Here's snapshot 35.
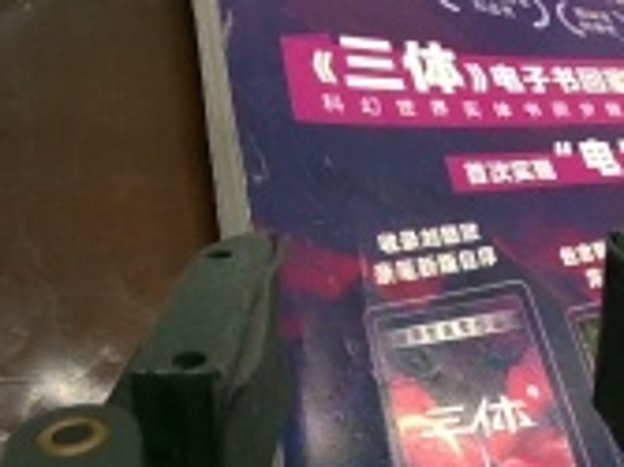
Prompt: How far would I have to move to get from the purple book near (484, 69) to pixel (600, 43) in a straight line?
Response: Close to 50 millimetres.

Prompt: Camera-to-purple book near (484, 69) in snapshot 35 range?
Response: 206 millimetres from the camera.

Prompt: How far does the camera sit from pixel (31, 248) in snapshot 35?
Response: I'd say 153 millimetres.

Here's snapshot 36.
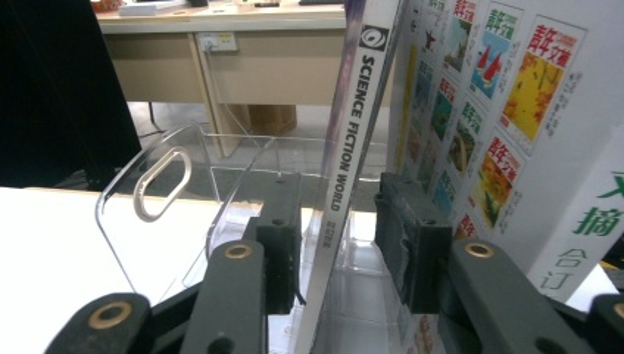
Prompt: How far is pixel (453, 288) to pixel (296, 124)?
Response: Around 2083 millimetres.

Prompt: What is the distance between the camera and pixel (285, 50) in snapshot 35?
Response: Close to 181 millimetres.

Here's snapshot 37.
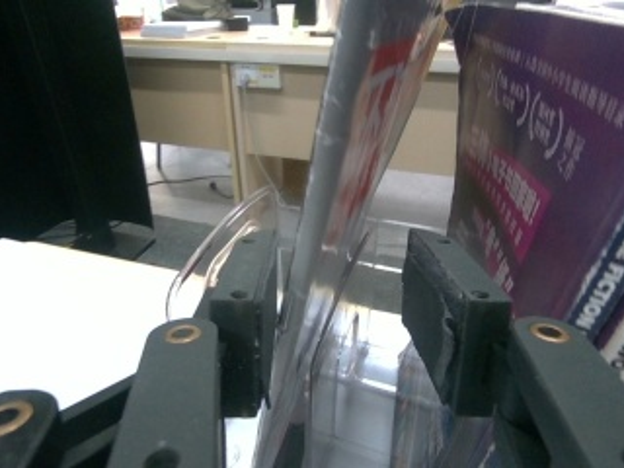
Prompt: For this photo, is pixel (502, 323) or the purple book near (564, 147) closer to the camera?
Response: Pixel (502, 323) is closer to the camera.

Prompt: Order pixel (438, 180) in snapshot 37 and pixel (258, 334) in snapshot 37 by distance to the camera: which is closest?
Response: The closer one is pixel (258, 334) in snapshot 37.

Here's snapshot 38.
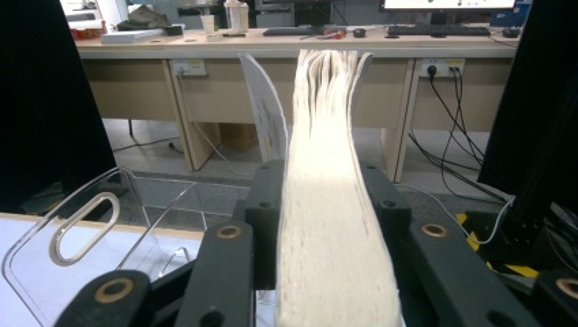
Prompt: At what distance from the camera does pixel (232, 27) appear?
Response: Maybe 1630 millimetres.

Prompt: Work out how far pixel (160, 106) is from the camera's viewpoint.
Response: Pixel (160, 106) sits about 1618 millimetres away.

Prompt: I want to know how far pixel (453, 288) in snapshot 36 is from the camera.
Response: I'd estimate 69 millimetres.

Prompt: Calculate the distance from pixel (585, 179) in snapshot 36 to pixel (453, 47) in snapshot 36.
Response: About 88 millimetres.

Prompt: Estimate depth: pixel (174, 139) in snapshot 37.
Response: The depth is 1712 millimetres.

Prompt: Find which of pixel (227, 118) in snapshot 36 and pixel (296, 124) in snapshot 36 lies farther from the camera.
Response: Pixel (296, 124) in snapshot 36 is deeper.

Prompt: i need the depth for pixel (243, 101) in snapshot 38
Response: Roughly 1515 millimetres.

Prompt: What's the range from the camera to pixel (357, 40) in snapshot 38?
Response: 1329 millimetres.

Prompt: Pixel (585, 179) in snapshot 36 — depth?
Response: That's 74 millimetres.

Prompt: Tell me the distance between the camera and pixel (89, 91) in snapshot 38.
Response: Maybe 1231 millimetres.

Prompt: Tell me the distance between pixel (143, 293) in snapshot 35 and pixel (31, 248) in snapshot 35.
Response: That's roughly 22 millimetres.

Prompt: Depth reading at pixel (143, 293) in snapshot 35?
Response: That's 156 millimetres.

